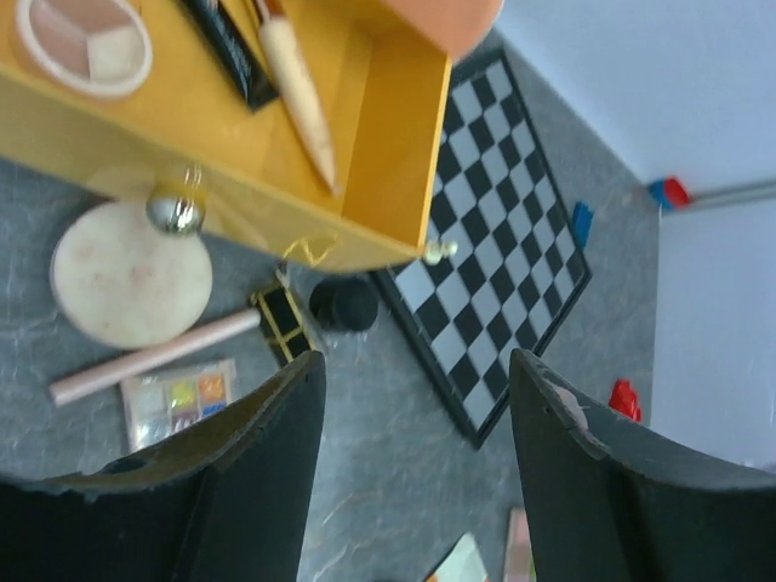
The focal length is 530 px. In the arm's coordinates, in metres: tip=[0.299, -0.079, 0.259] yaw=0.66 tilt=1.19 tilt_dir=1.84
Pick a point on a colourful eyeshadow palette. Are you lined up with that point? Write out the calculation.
Colourful eyeshadow palette: pixel (176, 397)
Going straight down, the gripper lands at: (145, 365)
Error right in the picture ≈ 0.022 m
Error up in the picture ≈ -0.019 m
Picture right, in the arm's axes = (cos(yaw), sin(yaw)) = (cos(0.66), sin(0.66)) = (0.790, 0.613)
Picture up, in the arm's axes = (-sin(yaw), cos(yaw)) = (-0.613, 0.790)
Move = error right × picture right + error up × picture up = 0.022 × (0.790, 0.613) + (-0.019) × (-0.613, 0.790) = (0.029, -0.002) m
New position = tip + move = (0.299, -0.079) + (0.029, -0.002) = (0.328, -0.081) m
Distance to move = √(0.029² + (-0.002)²) = 0.029 m
Lined up (within 0.02 m)? 0.029 ≥ 0.02, so no
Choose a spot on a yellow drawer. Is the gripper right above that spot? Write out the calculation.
Yellow drawer: pixel (115, 146)
Going straight down, the gripper lands at: (145, 365)
Error right in the picture ≈ -0.059 m
Error up in the picture ≈ 0.075 m
Picture right, in the arm's axes = (cos(yaw), sin(yaw)) = (cos(0.66), sin(0.66)) = (0.790, 0.613)
Picture up, in the arm's axes = (-sin(yaw), cos(yaw)) = (-0.613, 0.790)
Move = error right × picture right + error up × picture up = -0.059 × (0.790, 0.613) + 0.075 × (-0.613, 0.790) = (-0.093, 0.023) m
New position = tip + move = (0.299, -0.079) + (-0.093, 0.023) = (0.206, -0.056) m
Distance to move = √((-0.093)² + 0.023²) = 0.096 m
Lined up (within 0.02 m)? 0.096 ≥ 0.02, so no
